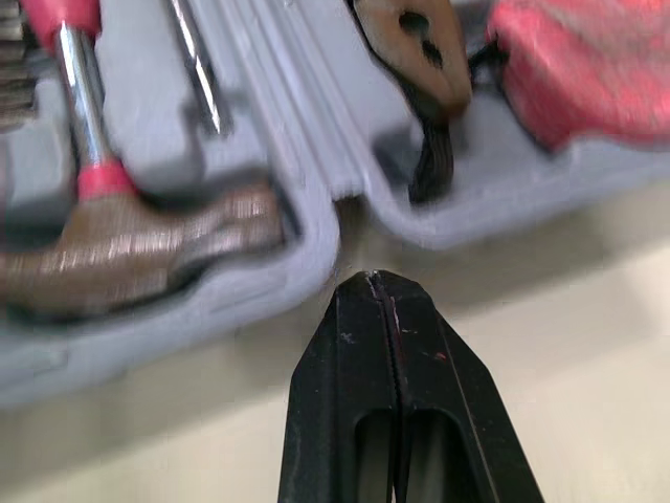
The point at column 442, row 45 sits 107 mm from the camera.
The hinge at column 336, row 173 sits 93 mm from the camera.
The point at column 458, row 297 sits 96 mm from the camera.
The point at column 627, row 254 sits 100 mm from the camera.
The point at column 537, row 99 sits 102 mm from the camera.
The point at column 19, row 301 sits 84 mm from the camera.
